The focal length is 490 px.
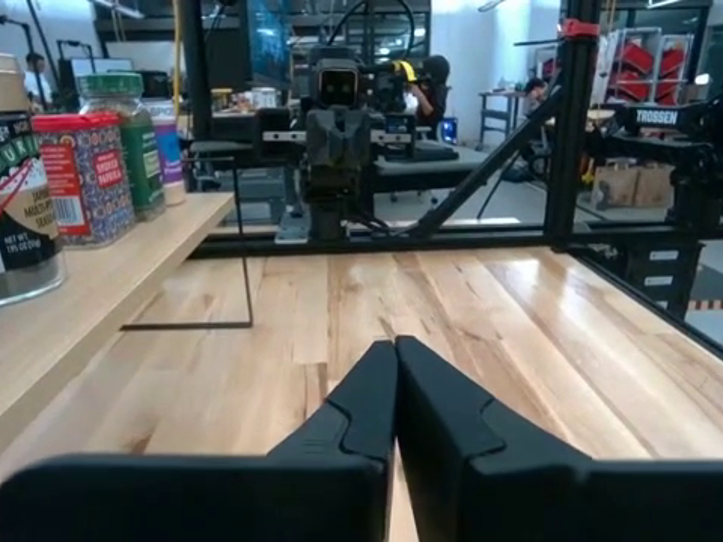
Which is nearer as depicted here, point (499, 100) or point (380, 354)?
point (380, 354)

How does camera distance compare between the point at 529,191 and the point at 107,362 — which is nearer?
the point at 107,362

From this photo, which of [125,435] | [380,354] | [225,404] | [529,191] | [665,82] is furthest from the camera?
[665,82]

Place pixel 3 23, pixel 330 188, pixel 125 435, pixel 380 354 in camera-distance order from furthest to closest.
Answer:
pixel 3 23 → pixel 330 188 → pixel 125 435 → pixel 380 354

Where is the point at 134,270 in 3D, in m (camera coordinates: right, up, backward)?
(-0.135, 0.000, -0.287)

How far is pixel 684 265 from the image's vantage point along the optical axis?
0.828m

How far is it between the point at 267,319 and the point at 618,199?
4.247m

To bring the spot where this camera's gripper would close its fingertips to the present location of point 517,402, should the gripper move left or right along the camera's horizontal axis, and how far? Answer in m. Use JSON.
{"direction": "right", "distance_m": 0.122}

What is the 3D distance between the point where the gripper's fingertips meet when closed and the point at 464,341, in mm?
418

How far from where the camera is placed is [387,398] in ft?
0.242

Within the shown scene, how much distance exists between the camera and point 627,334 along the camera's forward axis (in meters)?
0.521

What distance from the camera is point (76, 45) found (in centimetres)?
392.1

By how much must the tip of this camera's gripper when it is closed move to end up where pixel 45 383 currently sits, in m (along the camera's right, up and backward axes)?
(-0.129, -0.023, -0.074)

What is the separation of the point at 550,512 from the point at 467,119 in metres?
5.392

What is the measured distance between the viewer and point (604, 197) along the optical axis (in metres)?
4.097

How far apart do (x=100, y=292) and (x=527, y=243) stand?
70.5 centimetres

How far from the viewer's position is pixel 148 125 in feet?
1.276

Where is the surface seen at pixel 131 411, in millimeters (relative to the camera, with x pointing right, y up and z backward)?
(-193, -118, -404)

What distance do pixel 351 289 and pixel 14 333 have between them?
18.13 inches

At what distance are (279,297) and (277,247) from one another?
182 millimetres

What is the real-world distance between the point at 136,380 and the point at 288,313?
0.189 meters

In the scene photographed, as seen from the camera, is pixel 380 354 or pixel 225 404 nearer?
pixel 380 354

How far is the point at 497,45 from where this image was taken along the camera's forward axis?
190.91 inches

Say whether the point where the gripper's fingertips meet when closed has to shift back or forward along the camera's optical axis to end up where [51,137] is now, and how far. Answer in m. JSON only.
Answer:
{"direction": "forward", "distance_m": 0.189}

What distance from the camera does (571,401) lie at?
1.343ft

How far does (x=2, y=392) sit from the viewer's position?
170 mm

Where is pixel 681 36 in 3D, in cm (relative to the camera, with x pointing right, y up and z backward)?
(286.0, 209.4, -437.3)
